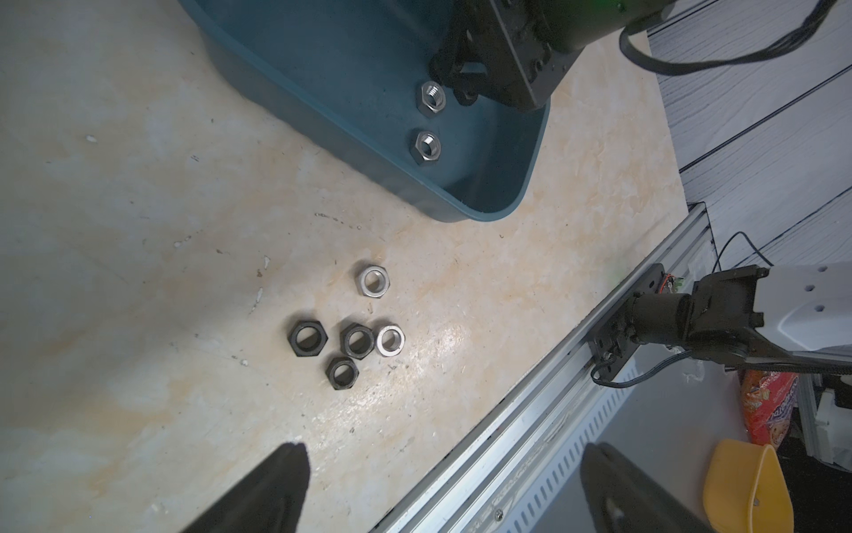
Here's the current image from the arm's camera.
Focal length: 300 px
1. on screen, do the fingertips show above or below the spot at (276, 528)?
above
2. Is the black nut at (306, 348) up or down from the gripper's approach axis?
down
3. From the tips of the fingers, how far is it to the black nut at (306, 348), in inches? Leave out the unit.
5.7
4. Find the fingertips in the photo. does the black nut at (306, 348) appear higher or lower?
higher
